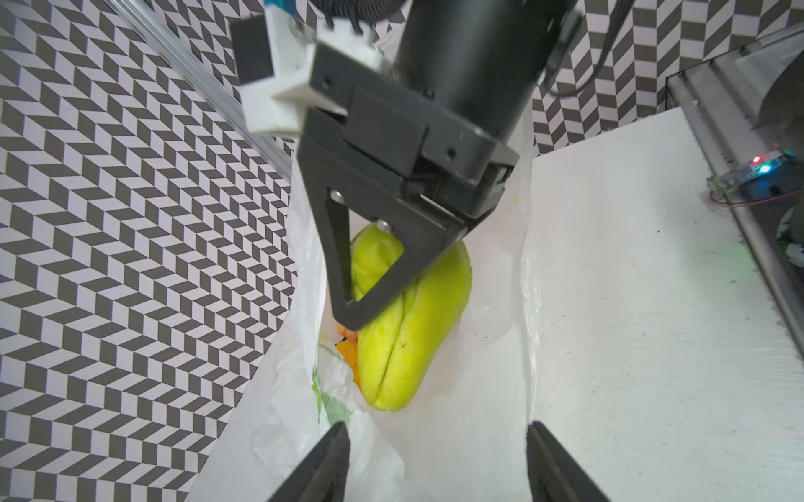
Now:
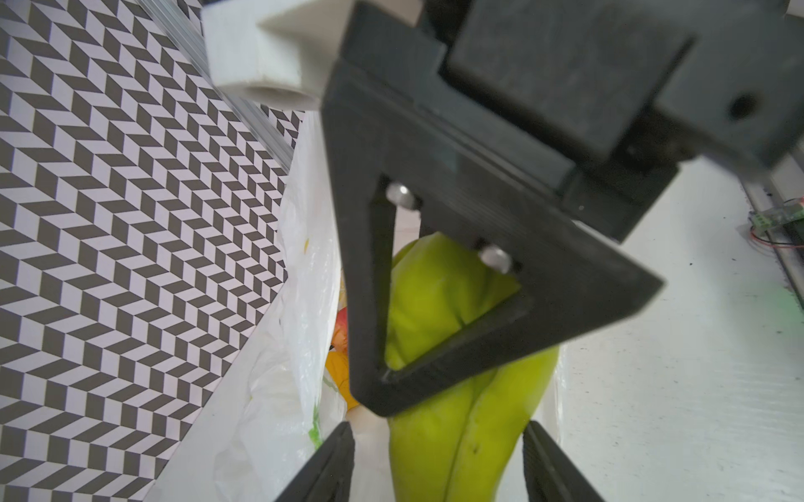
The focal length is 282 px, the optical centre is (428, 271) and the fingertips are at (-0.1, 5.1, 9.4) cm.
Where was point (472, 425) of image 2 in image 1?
[402, 331]
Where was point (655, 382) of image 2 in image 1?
[626, 336]
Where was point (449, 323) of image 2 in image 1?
[383, 267]
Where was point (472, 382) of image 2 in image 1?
[402, 305]
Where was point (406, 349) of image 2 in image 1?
[363, 287]
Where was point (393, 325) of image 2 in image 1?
[354, 273]
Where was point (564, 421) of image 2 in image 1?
[539, 372]
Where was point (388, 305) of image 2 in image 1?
[351, 262]
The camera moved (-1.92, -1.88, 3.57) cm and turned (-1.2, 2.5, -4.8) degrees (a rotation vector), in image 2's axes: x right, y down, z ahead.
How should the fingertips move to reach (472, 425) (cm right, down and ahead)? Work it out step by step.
Match in image 1: (402, 331)
Lens distortion: small
With the camera's turn undone = (402, 331) rotated by (1.2, -2.5, 4.8) degrees = (385, 322)
Shift in y = 322 − 425 = -103 px
Pixels from centre = 322 − 271 = 51 px
Depth = (focal length × move down − pixels from centre × move ahead) / shift = (282 × (-1.88) − 51 × 3.57) / (-103) = (-530.16 − 182.07) / (-103) = -712.23 / (-103) = 6.9 cm
Right of the camera ≈ 1.1 cm
Down from the camera ≈ 3.5 cm
Offset = (right, down, depth) − fingertips = (1.1, 3.5, 6.9) − (-0.1, 5.1, 9.4) = (1.2, -1.6, -2.5) cm
Between the fingers? no
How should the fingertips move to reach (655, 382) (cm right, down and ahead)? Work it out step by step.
Match in image 1: (626, 336)
Lens distortion: small
With the camera's turn undone = (626, 336) rotated by (1.2, -2.5, 4.8) degrees = (602, 343)
Shift in x = 602 − 655 = -53 px
Pixels from centre = 602 − 428 = 174 px
Depth = (focal length × move right − pixels from centre × move ahead) / shift = (282 × (-1.92) − 174 × 3.57) / (-53) = (-541.44 − 621.18) / (-53) = -1162.62 / (-53) = 21.9 cm
Right of the camera ≈ 17.6 cm
Down from the camera ≈ 8.0 cm
Offset = (right, down, depth) − fingertips = (17.6, 8.0, 21.9) − (-0.1, 5.1, 9.4) = (17.7, 2.9, 12.5) cm
Between the fingers? no
